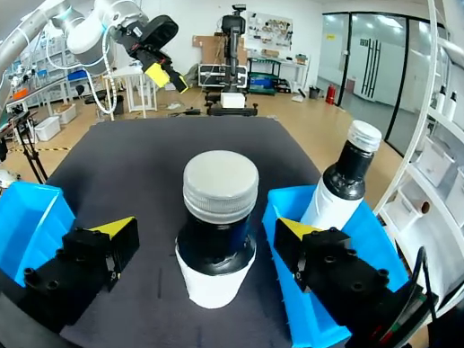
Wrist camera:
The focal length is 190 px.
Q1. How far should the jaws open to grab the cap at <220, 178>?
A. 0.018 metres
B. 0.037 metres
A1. B

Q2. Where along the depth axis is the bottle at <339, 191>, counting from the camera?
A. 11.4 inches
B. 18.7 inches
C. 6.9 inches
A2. C

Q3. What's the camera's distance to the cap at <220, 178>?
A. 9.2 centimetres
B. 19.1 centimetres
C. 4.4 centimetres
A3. A

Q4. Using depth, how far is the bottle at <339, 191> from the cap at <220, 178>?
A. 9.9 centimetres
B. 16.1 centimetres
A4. B

